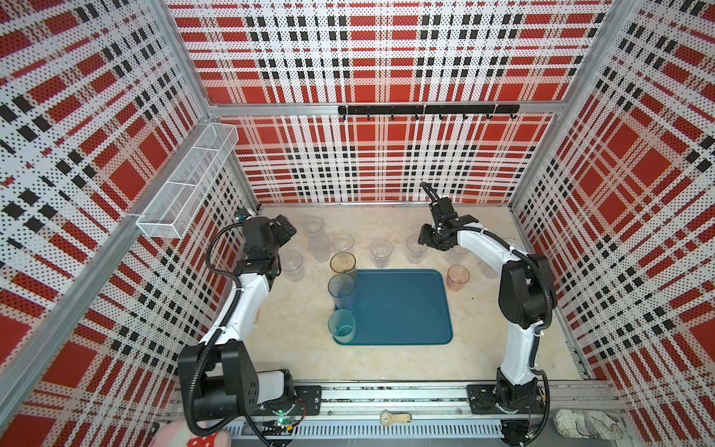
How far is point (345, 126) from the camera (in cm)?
98.9
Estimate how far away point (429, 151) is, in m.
1.079
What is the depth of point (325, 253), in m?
0.999
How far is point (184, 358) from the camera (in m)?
0.406
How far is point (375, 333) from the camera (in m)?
0.856
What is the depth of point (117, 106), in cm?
60.7
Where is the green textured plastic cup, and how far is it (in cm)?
(342, 324), 87.1 cm
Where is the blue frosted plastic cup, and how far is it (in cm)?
(342, 286), 89.3 cm
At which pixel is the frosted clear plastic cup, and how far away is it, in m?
(319, 243), 0.990 m
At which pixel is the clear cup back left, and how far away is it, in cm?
(313, 225), 112.0 cm
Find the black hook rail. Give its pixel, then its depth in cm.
(391, 110), 89.7 cm
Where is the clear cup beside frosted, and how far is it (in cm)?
(340, 241), 106.9 cm
